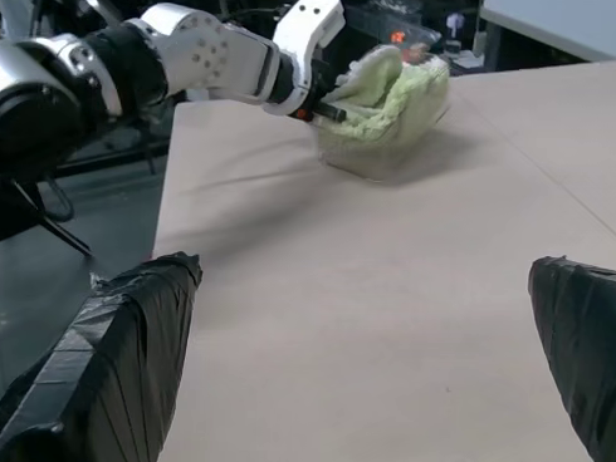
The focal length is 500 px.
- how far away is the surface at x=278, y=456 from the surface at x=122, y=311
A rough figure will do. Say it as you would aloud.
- twenty-one centimetres
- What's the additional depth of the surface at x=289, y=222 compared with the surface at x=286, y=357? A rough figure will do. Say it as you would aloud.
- twelve centimetres
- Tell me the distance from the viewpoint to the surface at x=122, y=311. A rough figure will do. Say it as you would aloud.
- seven centimetres
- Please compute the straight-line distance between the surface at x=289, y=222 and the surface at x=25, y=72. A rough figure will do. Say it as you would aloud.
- twenty-two centimetres
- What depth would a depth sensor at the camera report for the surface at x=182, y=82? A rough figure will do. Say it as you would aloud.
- thirty-six centimetres
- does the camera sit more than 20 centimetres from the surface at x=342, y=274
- yes
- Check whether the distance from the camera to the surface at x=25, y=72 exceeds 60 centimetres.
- no
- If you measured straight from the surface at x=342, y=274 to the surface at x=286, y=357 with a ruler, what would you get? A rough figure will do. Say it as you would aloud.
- nine centimetres
